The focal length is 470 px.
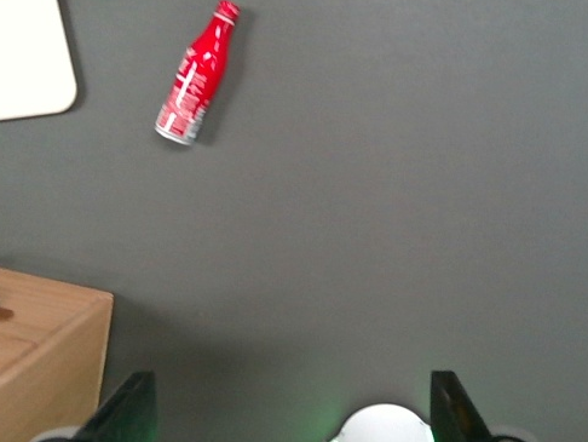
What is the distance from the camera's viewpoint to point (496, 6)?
0.60 metres

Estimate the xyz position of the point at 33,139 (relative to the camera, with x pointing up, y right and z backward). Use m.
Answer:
(0.114, -0.366, -0.670)

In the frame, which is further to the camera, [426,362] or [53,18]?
[426,362]

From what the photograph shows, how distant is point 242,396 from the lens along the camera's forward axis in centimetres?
74.1

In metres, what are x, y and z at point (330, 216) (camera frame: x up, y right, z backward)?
(0.007, 0.054, -0.672)

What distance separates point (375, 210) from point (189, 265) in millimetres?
286

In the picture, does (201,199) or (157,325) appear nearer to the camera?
(201,199)

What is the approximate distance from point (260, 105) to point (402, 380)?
46.9cm

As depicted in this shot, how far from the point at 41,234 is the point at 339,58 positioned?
1.634 feet

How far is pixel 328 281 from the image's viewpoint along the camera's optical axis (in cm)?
69.3

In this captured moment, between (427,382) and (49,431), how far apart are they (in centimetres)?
53.5

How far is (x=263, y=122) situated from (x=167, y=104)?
0.13 metres

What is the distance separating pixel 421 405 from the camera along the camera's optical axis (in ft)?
2.40

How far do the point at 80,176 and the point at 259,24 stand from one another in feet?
1.08

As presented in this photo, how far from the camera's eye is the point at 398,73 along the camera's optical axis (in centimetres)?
62.5

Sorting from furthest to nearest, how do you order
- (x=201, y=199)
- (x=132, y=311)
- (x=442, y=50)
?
(x=132, y=311)
(x=201, y=199)
(x=442, y=50)

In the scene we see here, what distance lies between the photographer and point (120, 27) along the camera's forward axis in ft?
2.07

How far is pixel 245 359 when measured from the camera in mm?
727

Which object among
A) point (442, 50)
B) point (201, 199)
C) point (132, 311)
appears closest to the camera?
point (442, 50)

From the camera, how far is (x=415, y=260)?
0.68 metres

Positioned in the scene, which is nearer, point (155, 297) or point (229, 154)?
point (229, 154)

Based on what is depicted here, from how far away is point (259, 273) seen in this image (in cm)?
69.5

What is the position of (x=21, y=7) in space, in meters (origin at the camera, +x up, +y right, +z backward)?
(0.283, -0.361, -0.631)
